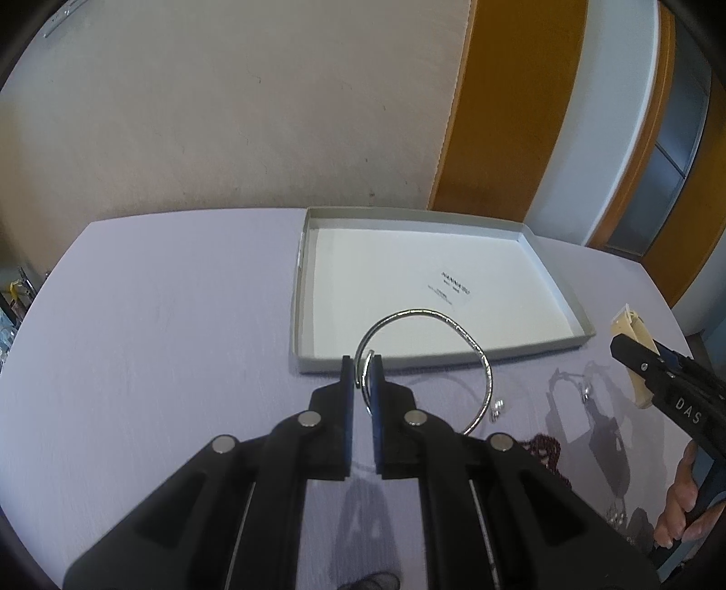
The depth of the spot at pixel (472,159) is 0.31m.
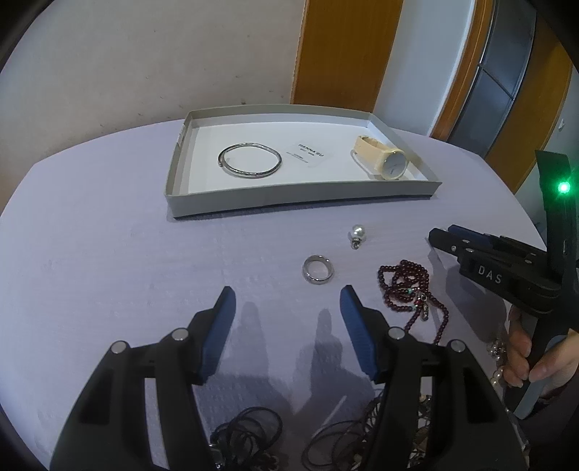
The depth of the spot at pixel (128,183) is 0.20m.
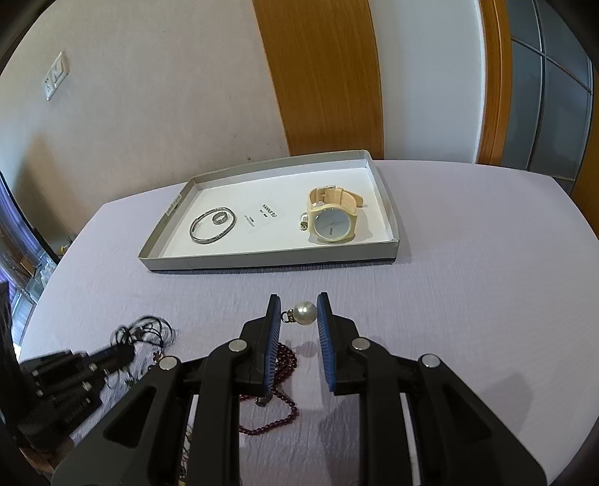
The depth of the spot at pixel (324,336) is 0.09m.
